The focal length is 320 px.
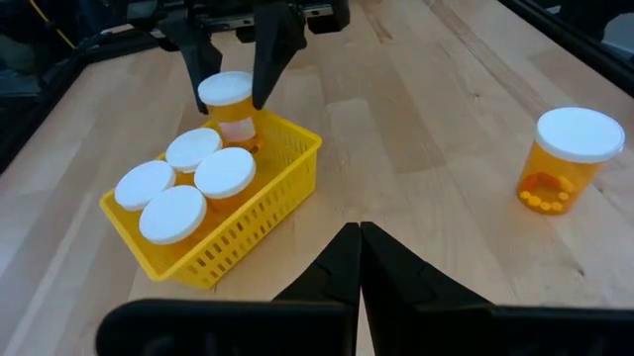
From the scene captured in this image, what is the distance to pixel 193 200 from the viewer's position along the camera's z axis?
21.0cm

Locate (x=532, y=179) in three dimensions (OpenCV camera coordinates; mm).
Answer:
(151, -2, 227)

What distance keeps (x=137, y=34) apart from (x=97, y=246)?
0.497 meters

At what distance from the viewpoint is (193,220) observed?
198 millimetres

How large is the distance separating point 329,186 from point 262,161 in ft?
0.257

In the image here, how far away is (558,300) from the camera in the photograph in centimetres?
19.4

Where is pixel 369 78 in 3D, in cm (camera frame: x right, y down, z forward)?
(6.1, -12.7, 39.2)

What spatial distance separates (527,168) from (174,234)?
0.798 feet

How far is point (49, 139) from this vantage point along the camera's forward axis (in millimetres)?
443

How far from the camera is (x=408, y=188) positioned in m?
0.270

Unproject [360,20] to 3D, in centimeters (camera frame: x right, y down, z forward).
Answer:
(6.3, -25.8, 50.7)

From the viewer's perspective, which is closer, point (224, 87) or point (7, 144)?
point (224, 87)

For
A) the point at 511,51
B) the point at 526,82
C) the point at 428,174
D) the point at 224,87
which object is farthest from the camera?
the point at 511,51

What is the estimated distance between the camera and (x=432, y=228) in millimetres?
241

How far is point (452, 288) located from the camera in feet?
0.206

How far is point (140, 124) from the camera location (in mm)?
425

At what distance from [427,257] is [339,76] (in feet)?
0.875

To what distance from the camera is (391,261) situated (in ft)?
0.249

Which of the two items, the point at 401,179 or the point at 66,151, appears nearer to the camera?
the point at 401,179

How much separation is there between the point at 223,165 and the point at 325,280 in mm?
178

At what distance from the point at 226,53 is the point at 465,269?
0.474 metres

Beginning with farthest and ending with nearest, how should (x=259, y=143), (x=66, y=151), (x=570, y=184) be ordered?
(x=66, y=151), (x=259, y=143), (x=570, y=184)

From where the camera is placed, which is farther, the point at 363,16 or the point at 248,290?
the point at 363,16
